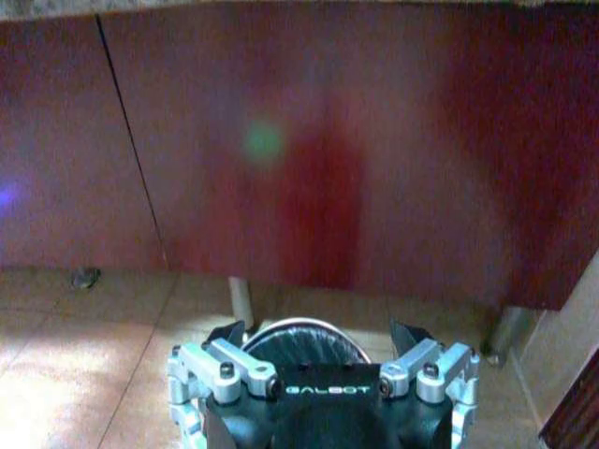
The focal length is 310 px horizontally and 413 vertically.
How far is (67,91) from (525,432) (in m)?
0.95

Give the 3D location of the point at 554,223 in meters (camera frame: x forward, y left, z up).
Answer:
(0.474, -0.394, 0.009)

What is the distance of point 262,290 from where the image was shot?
0.83m

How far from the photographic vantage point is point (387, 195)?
0.48 meters

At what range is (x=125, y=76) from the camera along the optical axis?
1.467 ft

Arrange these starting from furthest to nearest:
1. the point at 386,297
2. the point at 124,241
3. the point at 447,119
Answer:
1. the point at 386,297
2. the point at 124,241
3. the point at 447,119

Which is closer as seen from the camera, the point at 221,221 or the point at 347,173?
the point at 347,173

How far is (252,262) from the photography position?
58.8 centimetres

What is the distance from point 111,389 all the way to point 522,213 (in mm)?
855

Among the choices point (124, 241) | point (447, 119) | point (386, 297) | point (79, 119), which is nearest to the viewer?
point (447, 119)

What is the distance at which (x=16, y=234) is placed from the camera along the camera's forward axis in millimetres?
632

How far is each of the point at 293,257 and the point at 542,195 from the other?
1.320 ft

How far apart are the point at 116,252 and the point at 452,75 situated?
0.64m

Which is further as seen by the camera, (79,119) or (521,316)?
(521,316)

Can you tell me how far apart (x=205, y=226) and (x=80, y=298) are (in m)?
0.55

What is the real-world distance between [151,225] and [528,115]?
0.62m

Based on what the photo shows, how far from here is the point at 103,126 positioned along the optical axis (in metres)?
0.49

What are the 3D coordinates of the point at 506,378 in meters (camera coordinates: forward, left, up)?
(0.678, -0.457, -0.249)

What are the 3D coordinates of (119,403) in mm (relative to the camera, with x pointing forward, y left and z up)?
(663, 404, -285)

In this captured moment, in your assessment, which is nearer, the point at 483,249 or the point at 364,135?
the point at 364,135

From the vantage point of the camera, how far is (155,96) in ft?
1.49

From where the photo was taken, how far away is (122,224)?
581 mm

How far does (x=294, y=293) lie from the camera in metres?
0.82
